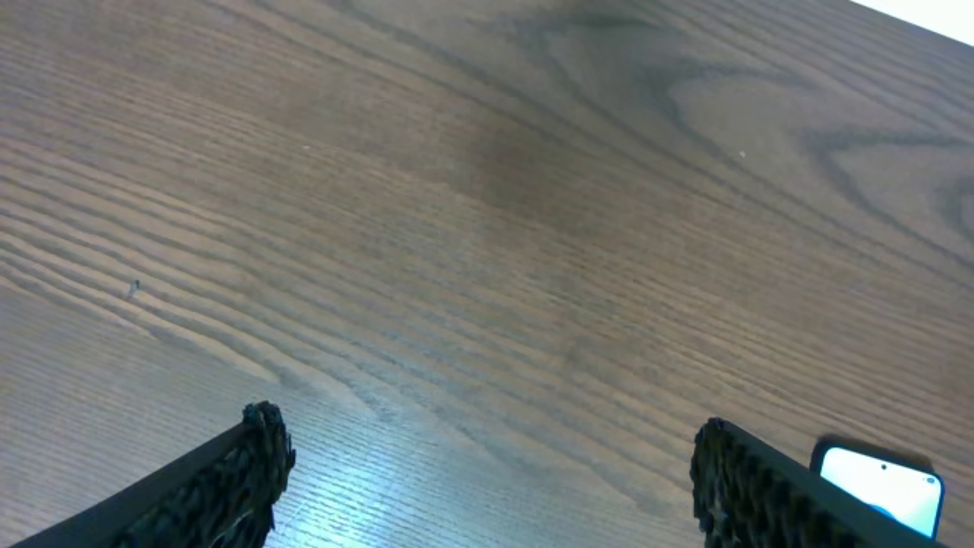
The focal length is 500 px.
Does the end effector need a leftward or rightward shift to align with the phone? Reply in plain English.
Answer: With the gripper as reference, the phone sits to the right.
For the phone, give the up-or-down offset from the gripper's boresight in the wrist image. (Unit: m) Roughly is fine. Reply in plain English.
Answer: On the wrist cam picture, the phone is away from where the fingers aim, vertically, by 0.16 m down.
